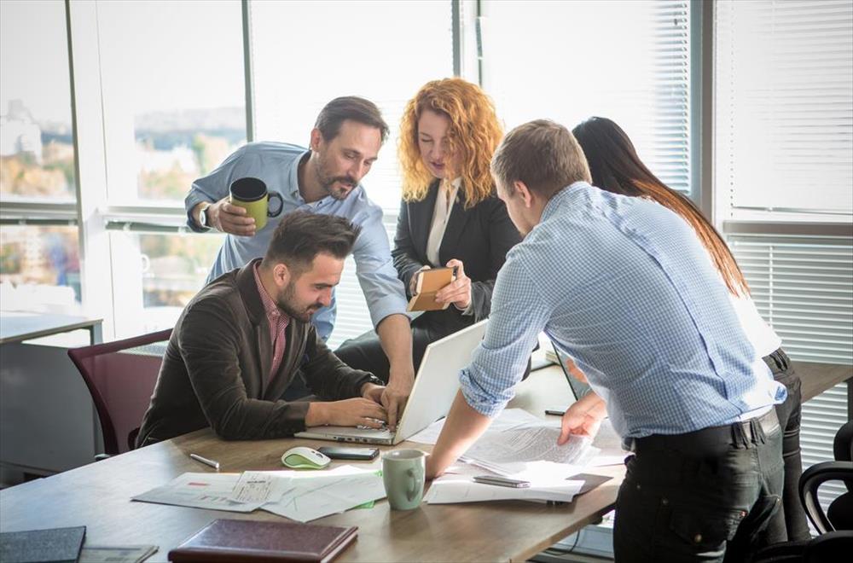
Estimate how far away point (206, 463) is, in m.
2.277
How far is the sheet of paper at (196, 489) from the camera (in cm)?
206.1
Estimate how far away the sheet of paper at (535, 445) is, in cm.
233.2
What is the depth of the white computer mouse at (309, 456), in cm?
225.4
